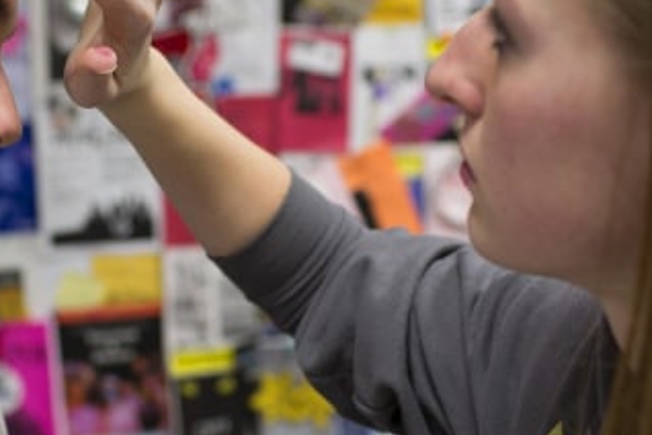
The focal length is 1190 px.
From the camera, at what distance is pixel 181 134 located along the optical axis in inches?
45.8

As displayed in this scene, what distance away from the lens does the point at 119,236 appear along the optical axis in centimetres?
212

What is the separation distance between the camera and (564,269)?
2.82 feet

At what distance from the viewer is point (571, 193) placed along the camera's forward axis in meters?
0.82

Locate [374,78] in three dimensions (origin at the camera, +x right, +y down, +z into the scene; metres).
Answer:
(0.09, -0.26, 2.21)

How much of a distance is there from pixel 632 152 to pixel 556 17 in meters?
0.10

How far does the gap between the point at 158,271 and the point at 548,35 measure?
142cm

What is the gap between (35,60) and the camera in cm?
206

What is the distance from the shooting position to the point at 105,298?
2.12 metres

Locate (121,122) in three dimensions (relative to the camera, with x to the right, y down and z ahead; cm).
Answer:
(-20, -9, 116)

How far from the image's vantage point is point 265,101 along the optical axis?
2164 millimetres

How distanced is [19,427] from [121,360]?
0.72 ft

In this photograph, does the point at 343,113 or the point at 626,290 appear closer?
the point at 626,290

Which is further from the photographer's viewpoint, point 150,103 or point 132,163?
point 132,163

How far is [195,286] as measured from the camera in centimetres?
215

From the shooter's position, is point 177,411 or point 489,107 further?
point 177,411

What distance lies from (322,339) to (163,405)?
1014 mm

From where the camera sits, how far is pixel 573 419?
97 centimetres

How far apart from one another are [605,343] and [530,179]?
196mm

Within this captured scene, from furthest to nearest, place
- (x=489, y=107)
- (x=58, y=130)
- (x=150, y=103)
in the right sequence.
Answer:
(x=58, y=130), (x=150, y=103), (x=489, y=107)

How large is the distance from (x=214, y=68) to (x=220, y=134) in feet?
3.19

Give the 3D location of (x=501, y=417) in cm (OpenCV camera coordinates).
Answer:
(15, 17, 106)

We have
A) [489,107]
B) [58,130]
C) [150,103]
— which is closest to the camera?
[489,107]
